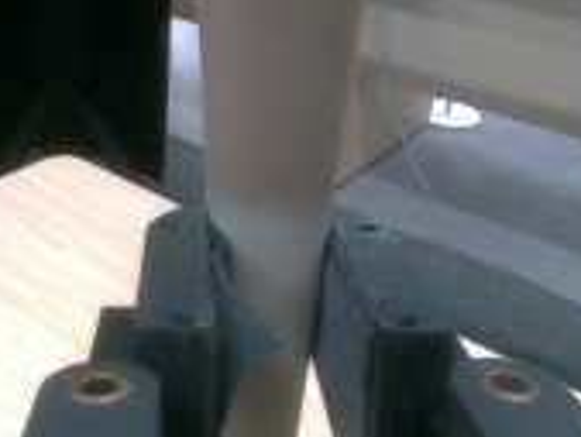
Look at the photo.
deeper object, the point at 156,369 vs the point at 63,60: The point at 63,60
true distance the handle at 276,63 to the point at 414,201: 2.195 m
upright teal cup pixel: Upright teal cup not found
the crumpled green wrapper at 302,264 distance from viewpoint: Not visible
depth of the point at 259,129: 0.081 m
